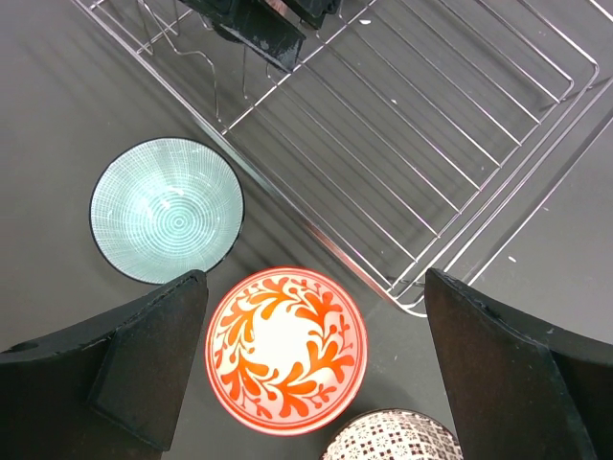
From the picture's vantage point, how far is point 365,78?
36.7cm

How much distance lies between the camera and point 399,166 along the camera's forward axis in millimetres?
353

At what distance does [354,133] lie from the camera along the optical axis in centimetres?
35.6

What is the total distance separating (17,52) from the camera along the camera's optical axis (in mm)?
348

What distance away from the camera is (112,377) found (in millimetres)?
82

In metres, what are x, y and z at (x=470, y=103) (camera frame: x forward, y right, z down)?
(0.370, 0.158, -0.126)

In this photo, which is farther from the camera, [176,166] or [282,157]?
[282,157]

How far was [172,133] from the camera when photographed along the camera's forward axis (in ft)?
1.129

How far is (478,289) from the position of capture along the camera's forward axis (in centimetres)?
33.9

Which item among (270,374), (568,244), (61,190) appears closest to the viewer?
(270,374)

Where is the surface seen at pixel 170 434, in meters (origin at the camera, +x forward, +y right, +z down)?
(0.114, -0.043, 0.063)

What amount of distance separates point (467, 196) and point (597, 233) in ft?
0.432

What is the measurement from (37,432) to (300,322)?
252 mm

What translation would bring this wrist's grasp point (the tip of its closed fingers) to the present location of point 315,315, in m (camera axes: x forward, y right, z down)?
(0.157, 0.002, 0.050)

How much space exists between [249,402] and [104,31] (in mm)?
363

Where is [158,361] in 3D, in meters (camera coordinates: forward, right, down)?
(0.105, -0.043, 0.037)

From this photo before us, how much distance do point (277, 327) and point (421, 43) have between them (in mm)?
312

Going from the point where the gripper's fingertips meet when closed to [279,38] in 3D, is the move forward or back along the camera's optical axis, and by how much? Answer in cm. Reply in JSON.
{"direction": "forward", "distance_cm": 5.9}

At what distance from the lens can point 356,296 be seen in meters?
0.330

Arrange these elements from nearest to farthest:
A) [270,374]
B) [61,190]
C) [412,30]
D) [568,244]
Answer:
[270,374]
[61,190]
[568,244]
[412,30]

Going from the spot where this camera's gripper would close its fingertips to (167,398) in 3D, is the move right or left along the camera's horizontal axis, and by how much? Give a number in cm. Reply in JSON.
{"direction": "left", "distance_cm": 4.4}

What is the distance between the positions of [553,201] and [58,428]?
1.341 feet

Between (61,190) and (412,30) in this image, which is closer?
(61,190)

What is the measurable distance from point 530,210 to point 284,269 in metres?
0.247

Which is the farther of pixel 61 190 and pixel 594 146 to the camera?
pixel 594 146

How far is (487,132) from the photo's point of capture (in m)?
0.365

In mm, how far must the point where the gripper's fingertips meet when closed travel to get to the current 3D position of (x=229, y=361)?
166
